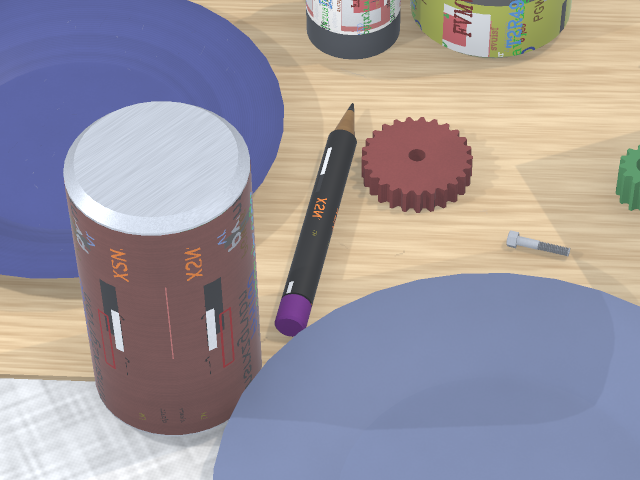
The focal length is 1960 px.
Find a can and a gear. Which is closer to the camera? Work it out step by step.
Can: pixel (166, 264), depth ≈ 68.2 cm
Gear: pixel (416, 164), depth ≈ 84.3 cm
Compare the depths: 68.2 < 84.3
Closer: can
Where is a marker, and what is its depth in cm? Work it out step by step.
Location: (317, 228)
Opposite edges: (305, 215), (334, 223)
Size in the image = √((334 - 305)² + (223 - 215)²) = 30 px
Actual size ≈ 1.3 cm
Depth = focal length · actual size / size in the image = 1960 · 1.3 / 30 = 84.9 cm
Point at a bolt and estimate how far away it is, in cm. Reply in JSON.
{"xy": [535, 244], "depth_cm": 81.9}
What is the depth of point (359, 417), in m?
0.76
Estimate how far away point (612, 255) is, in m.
0.82
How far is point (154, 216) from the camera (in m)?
0.67
